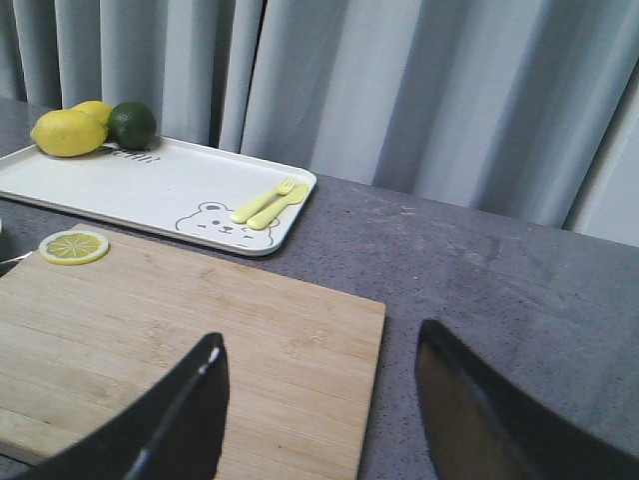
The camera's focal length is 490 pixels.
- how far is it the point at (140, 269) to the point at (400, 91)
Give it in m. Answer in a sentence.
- Going straight from the point at (140, 269) to the point at (400, 91) covers 0.460 m.
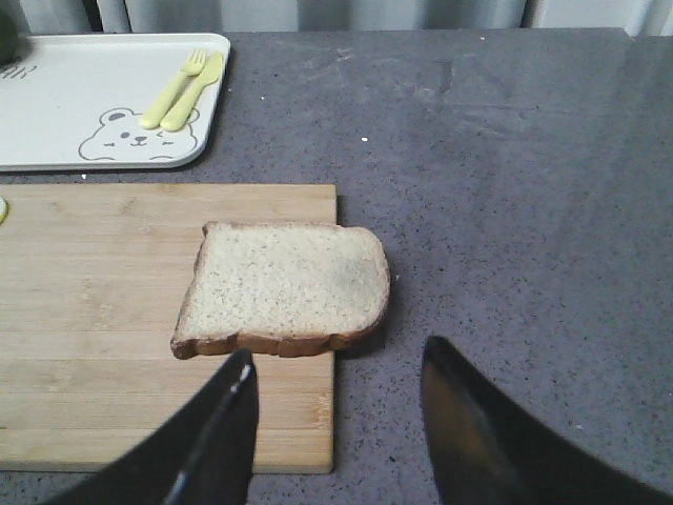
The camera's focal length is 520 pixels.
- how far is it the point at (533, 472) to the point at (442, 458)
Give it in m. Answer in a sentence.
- Going straight from the point at (533, 472) to the point at (442, 458) covers 0.036 m.
